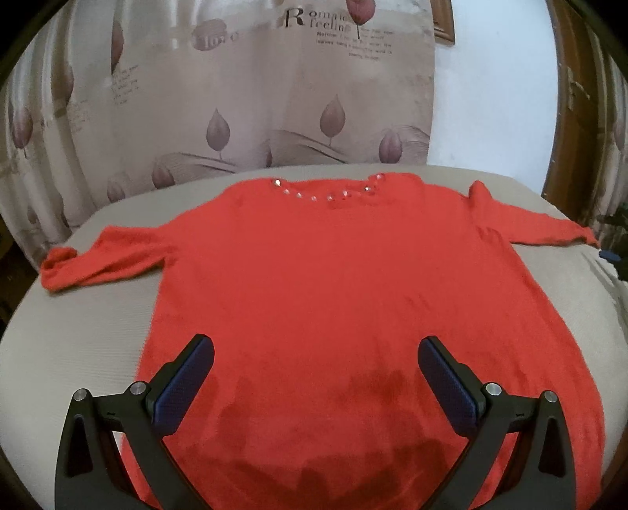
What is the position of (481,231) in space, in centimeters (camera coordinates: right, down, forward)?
(20.7, -4.0, 24.5)

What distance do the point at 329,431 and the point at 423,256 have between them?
0.577ft

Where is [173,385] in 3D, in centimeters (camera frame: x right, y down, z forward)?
(-4.9, 4.3, 6.6)

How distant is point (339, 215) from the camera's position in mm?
280

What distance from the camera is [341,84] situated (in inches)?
13.90

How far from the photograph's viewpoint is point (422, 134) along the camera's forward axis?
442 millimetres

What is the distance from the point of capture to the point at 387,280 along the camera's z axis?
0.20 metres

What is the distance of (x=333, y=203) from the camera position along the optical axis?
11.95 inches

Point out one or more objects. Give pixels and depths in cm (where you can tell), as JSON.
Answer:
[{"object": "leaf-patterned curtain", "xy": [236, 98], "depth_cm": 37.1}, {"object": "white wall", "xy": [495, 98]}, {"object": "red long-sleeved sweater", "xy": [338, 283], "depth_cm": 19.5}, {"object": "beige padded table", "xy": [79, 326]}]

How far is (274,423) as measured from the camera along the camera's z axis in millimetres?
110

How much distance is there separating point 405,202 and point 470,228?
3.71 inches

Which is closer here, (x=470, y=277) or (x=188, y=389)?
(x=188, y=389)

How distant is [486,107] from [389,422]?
2.204 feet

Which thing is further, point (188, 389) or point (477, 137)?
point (477, 137)

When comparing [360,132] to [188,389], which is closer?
[188,389]

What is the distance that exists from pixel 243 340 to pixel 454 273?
0.19 metres

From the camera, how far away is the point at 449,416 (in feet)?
0.23

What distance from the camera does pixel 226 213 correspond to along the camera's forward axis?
294 millimetres
